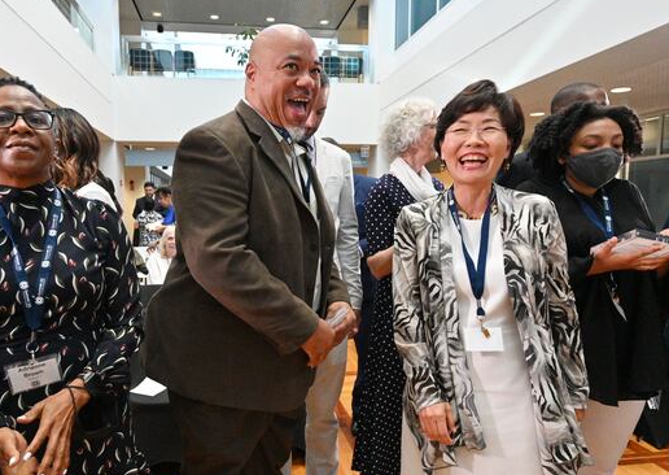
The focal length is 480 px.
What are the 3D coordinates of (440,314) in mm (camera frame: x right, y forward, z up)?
(293, 1337, -213)

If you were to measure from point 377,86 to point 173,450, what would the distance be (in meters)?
9.88

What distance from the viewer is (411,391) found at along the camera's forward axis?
1357mm

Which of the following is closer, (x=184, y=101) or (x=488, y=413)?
(x=488, y=413)

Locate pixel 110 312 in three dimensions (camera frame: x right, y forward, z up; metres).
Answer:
(-0.63, 1.32, -0.21)

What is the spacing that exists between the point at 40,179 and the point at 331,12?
1288 cm

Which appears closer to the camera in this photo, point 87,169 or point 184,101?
point 87,169

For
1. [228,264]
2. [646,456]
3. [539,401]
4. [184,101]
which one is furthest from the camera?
[184,101]

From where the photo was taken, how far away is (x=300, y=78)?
1.34 meters

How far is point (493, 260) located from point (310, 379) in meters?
0.62

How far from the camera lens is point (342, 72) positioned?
11119mm

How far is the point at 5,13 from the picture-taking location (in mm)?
5051

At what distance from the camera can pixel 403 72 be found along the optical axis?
9.70 m

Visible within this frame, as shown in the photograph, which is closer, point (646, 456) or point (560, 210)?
point (560, 210)

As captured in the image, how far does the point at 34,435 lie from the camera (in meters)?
1.14

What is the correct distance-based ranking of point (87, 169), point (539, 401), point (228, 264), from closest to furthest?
point (228, 264), point (539, 401), point (87, 169)

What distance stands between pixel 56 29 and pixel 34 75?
4.21ft

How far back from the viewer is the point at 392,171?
2030 mm

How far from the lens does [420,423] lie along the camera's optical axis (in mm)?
1352

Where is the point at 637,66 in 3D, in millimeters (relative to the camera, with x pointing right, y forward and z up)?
(3129, 4975, 1766)

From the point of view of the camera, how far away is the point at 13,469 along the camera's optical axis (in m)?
1.07

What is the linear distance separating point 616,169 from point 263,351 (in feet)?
4.17

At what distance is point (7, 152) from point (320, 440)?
5.15 feet
